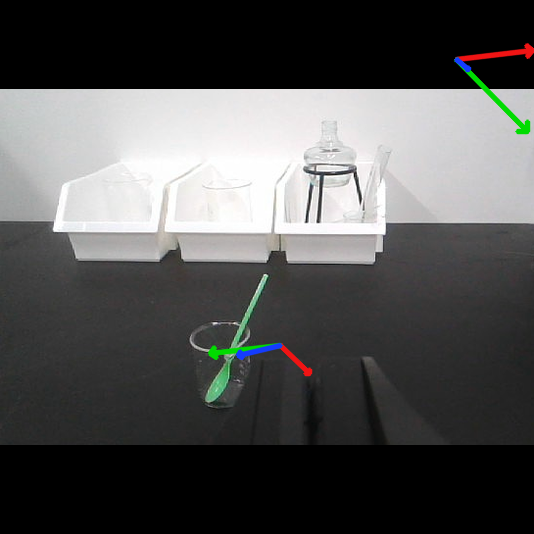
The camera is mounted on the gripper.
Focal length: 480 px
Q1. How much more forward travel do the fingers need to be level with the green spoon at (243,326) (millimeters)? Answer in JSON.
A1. {"answer_mm": 264}

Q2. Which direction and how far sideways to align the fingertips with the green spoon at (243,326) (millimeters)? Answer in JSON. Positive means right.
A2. {"right_mm": -55}

